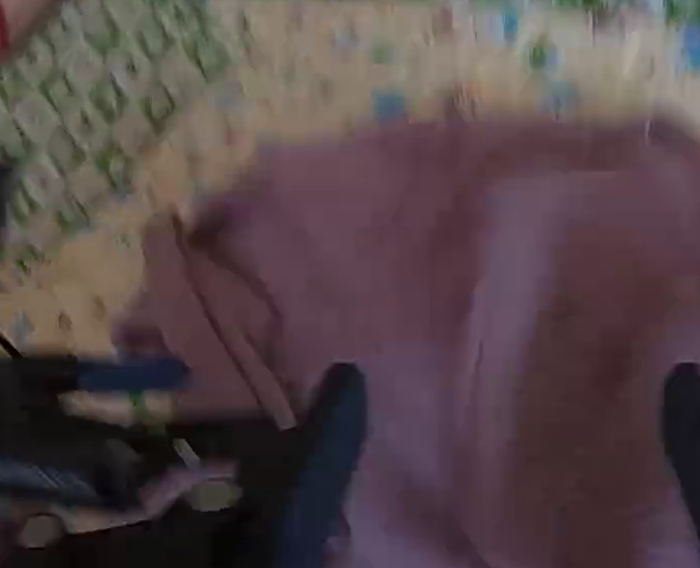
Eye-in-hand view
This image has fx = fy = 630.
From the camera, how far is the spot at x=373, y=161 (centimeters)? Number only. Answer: 36.0
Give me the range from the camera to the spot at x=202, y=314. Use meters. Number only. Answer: 0.347
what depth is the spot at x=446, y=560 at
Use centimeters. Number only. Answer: 23.8
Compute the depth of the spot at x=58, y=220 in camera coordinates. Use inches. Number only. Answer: 22.8
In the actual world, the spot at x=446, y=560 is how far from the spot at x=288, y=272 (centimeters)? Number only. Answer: 17.9
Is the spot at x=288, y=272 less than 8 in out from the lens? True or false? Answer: false
